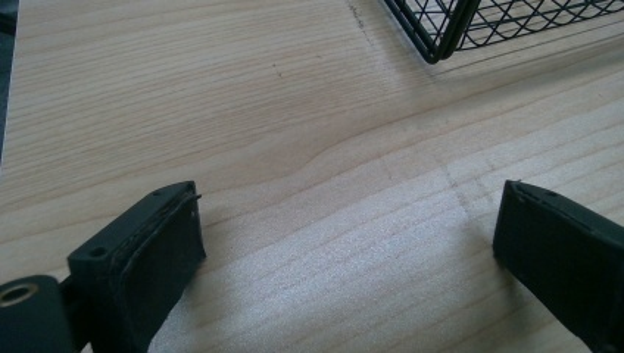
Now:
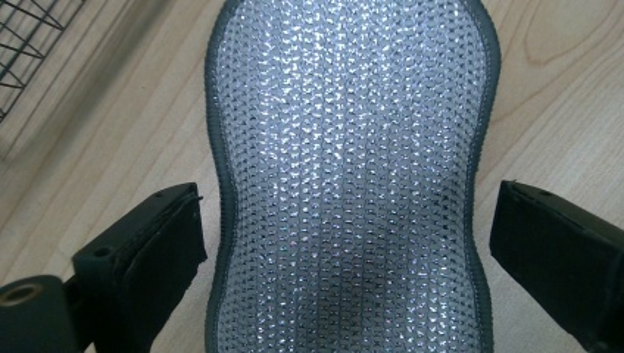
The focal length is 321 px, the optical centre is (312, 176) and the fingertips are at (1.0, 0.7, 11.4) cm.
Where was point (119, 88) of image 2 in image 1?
[573, 85]
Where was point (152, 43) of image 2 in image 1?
[619, 72]
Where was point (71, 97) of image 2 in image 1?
[521, 69]
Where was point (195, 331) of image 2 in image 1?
out of view
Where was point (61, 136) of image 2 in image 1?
[497, 87]
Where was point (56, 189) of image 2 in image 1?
[470, 121]
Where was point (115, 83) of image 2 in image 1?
[570, 79]
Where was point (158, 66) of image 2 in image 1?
[621, 88]
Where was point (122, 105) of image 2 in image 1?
[571, 96]
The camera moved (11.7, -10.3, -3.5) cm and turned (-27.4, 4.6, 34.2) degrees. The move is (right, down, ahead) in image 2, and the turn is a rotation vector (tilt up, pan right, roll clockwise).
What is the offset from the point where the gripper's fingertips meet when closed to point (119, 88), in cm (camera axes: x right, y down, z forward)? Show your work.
Same point in image 1: (573, 85)
Lens distortion: small
Corrected for the turn = (573, 85) rotated by (27.4, -4.6, -34.2) degrees = (456, -308)
Parallax in y = -308 - 88 = -396 px
Pixels from centre = -308 - 176 = -484 px
Depth = (focal length × move down - pixels from centre × move ahead) / parallax = (321 × (-10.3) - (-484) × (-3.5)) / (-396) = (-3306.3 - 1694) / (-396) = -5000.3 / (-396) = 12.6 cm
Right of the camera = (x - centre x) × depth / focal length = (119 - 312) × 12.6 / 321 = -7.6 cm
Down from the camera = (y - centre y) × depth / focal length = (88 - 176) × 12.6 / 321 = -3.5 cm
From the fingertips = (right, down, depth) - fingertips = (-7.6, -3.5, 12.6) - (1.0, 0.7, 11.4) = (-8.6, -4.2, 1.2) cm
If I closed now, would that point be between the fingertips? no
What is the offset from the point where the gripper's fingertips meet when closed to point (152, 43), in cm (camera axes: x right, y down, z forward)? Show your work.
Same point in image 1: (619, 72)
Lens distortion: small
Corrected for the turn = (619, 72) rotated by (27.4, -4.6, -34.2) degrees = (507, -380)
Parallax in y = -380 - 43 = -423 px
Pixels from centre = -380 - 176 = -556 px
Depth = (focal length × move down - pixels from centre × move ahead) / parallax = (321 × (-10.3) - (-556) × (-3.5)) / (-423) = (-3306.3 - 1946) / (-423) = -5252.3 / (-423) = 12.4 cm
Right of the camera = (x - centre x) × depth / focal length = (152 - 312) × 12.4 / 321 = -6.2 cm
Down from the camera = (y - centre y) × depth / focal length = (43 - 176) × 12.4 / 321 = -5.1 cm
From the fingertips = (right, down, depth) - fingertips = (-6.2, -5.1, 12.4) - (1.0, 0.7, 11.4) = (-7.2, -5.8, 1.0) cm
If I closed now, would that point be between the fingertips? no
